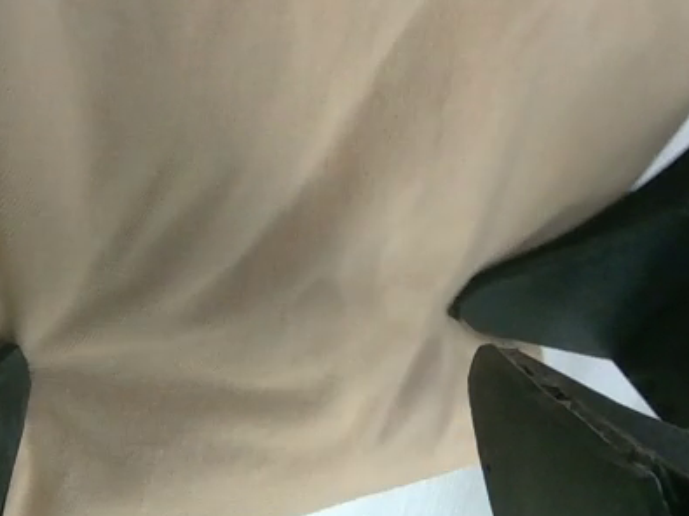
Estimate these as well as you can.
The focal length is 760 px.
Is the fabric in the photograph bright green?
No, it is tan.
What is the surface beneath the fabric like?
The fabric lies on a pale, whitish surface.
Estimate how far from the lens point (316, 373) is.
20.0 cm or so.
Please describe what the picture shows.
The picture shows a close view of a wrinkled tan cloth on a pale surface, with dark gripper fingers at the right and left edges.
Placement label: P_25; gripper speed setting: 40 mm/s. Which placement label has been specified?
The specified placement label is P_25.
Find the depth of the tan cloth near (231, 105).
That's 14.7 cm.
